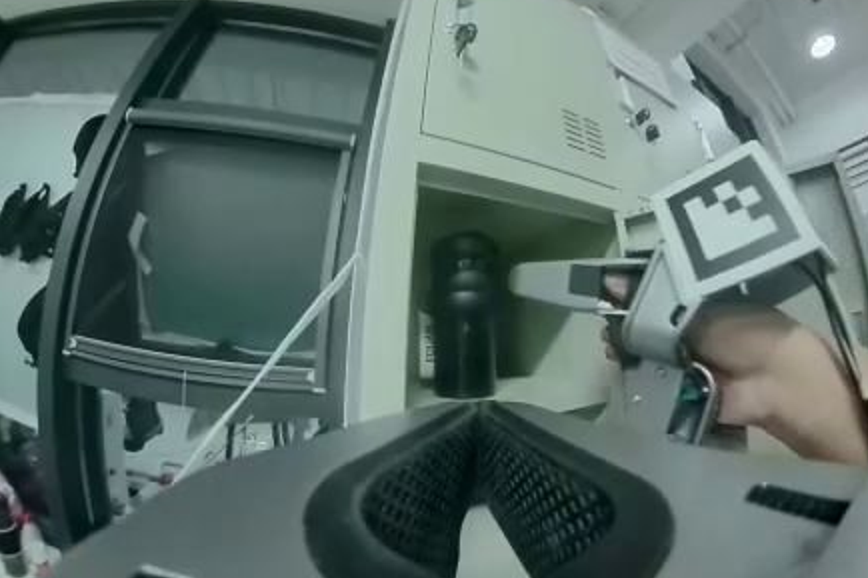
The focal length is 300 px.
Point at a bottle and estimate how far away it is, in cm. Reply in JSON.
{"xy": [465, 317], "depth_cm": 33.9}
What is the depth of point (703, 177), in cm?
13.4
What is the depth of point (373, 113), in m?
1.173
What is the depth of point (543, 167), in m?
0.329
